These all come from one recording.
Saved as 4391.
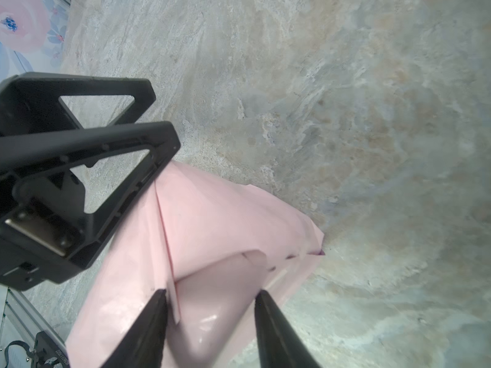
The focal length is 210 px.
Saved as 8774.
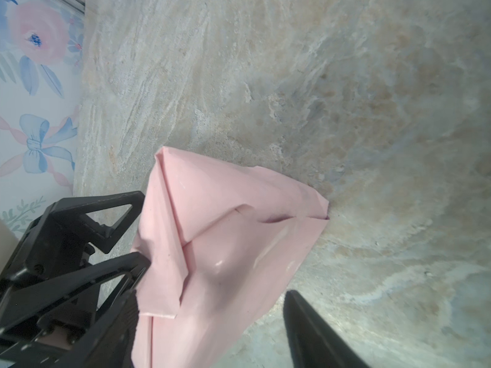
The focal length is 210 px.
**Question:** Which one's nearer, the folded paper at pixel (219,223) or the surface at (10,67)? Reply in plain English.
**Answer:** Measured from the camera, the closer of the folded paper at pixel (219,223) and the surface at (10,67) is the folded paper at pixel (219,223).

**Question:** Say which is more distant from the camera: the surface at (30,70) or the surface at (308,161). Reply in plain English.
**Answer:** Of the surface at (30,70) and the surface at (308,161), the one farther from the camera is the surface at (30,70).

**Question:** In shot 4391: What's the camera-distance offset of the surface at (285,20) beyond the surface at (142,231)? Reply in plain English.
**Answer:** Behind the surface at (142,231), at a greater camera distance, sits the surface at (285,20), by 13.0 cm.

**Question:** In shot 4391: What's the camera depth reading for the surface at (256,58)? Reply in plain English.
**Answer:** The distance from the camera to the surface at (256,58) comes out to 23.6 cm.

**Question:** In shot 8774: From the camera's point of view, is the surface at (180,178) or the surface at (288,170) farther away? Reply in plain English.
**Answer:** For the surface at (288,170) versus the surface at (180,178), the deeper object is the surface at (288,170).

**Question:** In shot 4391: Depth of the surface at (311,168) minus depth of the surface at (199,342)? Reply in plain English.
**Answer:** The extra depth of the surface at (311,168) over the surface at (199,342) is 12.0 cm.

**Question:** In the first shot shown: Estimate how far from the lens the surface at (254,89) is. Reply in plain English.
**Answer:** As far as I can tell, the surface at (254,89) is 23.2 cm from the camera.

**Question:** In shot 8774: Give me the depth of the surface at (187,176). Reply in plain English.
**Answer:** The surface at (187,176) appears at a camera distance of 11.8 cm.

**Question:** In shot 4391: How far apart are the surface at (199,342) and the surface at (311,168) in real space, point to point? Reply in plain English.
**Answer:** As the crow flies, the surface at (199,342) to the surface at (311,168) is 16.0 cm.

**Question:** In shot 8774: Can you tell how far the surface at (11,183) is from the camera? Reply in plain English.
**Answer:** In camera coordinates, the surface at (11,183) has a depth of 41.9 cm.

